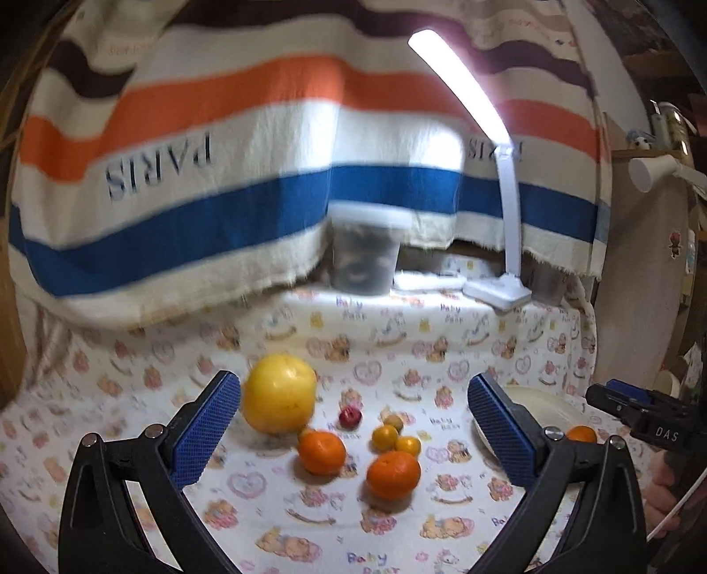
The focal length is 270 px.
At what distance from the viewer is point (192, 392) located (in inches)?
11.18

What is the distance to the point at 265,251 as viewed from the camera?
0.25m

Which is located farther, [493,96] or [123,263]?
[493,96]

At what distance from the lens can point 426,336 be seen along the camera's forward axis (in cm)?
33.4

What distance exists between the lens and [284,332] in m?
0.30

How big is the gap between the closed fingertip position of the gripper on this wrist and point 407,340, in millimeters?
212

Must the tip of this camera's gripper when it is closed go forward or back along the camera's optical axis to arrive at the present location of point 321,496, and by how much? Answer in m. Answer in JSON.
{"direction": "forward", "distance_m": 0.062}

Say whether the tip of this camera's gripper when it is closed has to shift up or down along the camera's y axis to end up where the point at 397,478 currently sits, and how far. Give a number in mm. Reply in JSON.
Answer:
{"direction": "down", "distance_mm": 118}

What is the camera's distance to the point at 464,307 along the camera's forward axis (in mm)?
337

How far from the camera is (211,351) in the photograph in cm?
29.1

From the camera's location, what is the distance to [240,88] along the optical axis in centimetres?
20.1

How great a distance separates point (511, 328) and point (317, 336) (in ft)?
0.94

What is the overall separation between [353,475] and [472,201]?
43.2 centimetres

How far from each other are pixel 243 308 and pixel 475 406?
0.852ft

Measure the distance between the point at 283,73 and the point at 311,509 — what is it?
1.364ft

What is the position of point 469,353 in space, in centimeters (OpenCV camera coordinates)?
(16.7, 8.2, 35.3)

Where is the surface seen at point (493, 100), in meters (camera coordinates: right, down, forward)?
(0.234, -0.322, 0.315)

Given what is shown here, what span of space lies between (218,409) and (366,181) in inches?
13.37

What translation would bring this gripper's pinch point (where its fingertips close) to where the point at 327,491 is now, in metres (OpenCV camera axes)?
(-0.022, 0.145, 0.070)

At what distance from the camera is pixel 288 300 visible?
295mm

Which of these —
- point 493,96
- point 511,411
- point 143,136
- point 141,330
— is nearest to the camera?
point 511,411

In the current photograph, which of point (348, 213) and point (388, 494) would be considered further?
point (348, 213)

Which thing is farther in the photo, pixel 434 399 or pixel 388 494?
pixel 434 399

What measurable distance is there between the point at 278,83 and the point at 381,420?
1.320 ft

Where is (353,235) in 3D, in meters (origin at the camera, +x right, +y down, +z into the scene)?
(0.002, -0.067, 0.300)

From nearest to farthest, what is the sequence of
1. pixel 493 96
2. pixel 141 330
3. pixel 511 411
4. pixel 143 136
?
1. pixel 511 411
2. pixel 143 136
3. pixel 141 330
4. pixel 493 96

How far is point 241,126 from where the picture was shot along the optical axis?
0.21 m
